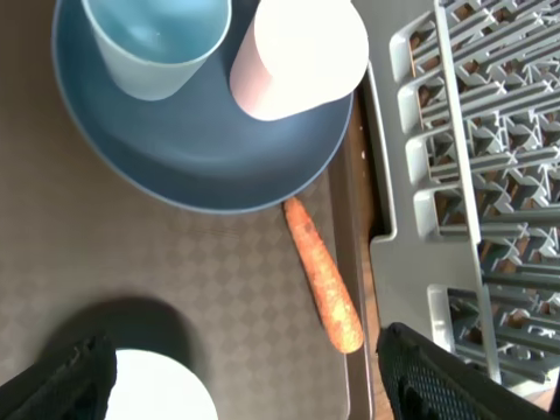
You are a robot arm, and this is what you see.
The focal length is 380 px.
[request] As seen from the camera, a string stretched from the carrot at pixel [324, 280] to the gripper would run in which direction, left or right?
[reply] left
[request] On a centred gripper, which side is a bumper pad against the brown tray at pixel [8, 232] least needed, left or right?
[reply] right
